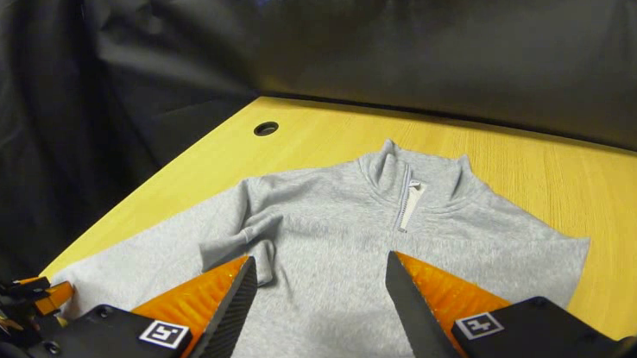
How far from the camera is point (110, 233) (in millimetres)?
378

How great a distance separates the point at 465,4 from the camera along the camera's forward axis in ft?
0.968

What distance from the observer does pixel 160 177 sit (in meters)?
0.490

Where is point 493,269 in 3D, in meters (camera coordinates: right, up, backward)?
(0.185, -0.117, -0.241)

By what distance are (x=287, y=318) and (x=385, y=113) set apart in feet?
1.522

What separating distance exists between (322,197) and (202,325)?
29.9 cm

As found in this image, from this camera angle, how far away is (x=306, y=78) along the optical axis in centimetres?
54.0

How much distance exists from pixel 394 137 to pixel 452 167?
148 millimetres

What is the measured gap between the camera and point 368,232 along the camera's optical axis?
1.070 ft

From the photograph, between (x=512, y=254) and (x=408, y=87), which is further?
(x=408, y=87)

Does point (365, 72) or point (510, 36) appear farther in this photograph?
point (365, 72)

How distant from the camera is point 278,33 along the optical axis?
0.461 metres

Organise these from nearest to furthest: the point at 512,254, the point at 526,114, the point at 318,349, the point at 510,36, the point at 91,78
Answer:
the point at 318,349, the point at 512,254, the point at 510,36, the point at 526,114, the point at 91,78

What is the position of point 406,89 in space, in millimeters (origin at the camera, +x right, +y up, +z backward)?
(163, 183, -467)

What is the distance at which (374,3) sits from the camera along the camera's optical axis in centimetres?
35.5

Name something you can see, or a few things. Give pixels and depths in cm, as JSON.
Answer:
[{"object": "black cloth wall", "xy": [367, 42], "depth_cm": 42.2}, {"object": "sweatshirt", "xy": [324, 275], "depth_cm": 28.7}]

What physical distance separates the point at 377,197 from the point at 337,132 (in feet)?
0.684

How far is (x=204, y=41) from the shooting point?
494 millimetres
